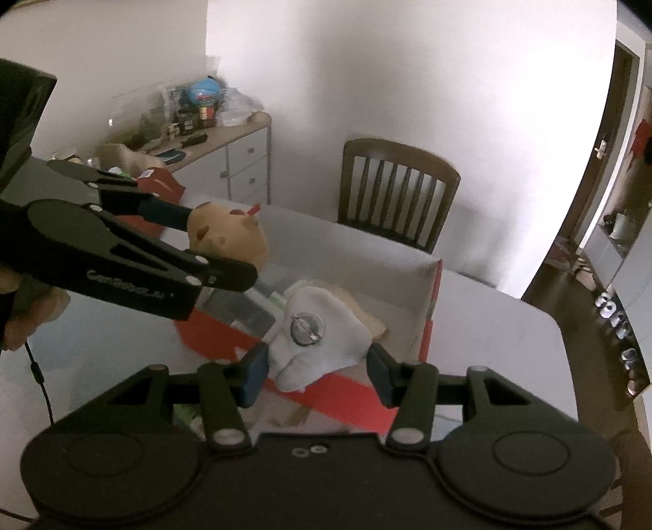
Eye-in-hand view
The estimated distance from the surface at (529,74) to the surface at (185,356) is 123 cm.
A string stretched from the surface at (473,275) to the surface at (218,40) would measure 156 cm.
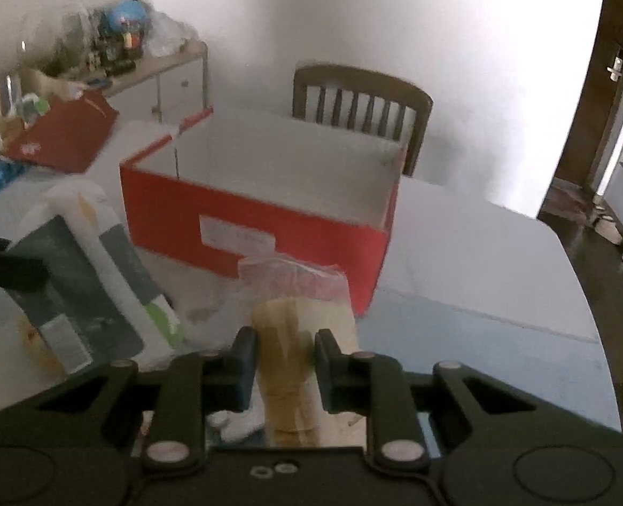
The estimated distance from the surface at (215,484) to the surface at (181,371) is 4 cm.
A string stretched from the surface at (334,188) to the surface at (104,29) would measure 109 cm.
